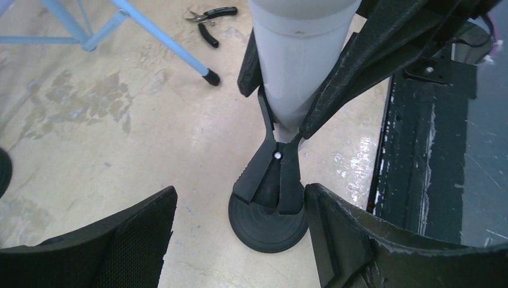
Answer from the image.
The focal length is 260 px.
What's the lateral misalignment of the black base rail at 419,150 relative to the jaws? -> Centering the tool tip on the black base rail at 419,150 calls for a sideways translation of 24.1 cm right.
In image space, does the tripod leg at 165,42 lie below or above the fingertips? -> In the camera image, the tripod leg at 165,42 is above the fingertips.
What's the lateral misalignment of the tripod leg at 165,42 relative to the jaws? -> Centering the tool tip on the tripod leg at 165,42 calls for a sideways translation of 11.6 cm left.
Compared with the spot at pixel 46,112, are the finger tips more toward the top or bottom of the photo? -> The finger tips are closer to the bottom edge than the spot at pixel 46,112.
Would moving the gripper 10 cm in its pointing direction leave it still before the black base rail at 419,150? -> Yes.
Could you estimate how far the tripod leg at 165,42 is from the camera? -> Along the camera's viewing axis, the tripod leg at 165,42 is 34.1 cm out.
